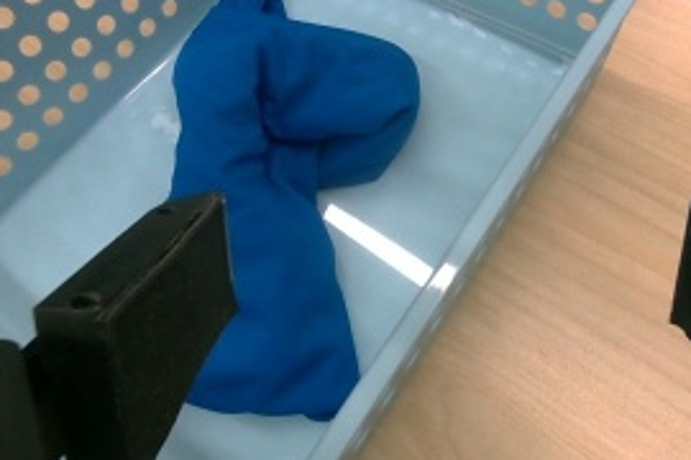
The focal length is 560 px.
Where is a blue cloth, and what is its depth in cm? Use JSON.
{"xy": [298, 93], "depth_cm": 21.1}
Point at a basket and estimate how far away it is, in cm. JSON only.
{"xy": [19, 121], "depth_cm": 23.4}
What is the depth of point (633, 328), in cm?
20.4
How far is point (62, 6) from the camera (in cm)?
22.8
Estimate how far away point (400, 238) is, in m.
0.227
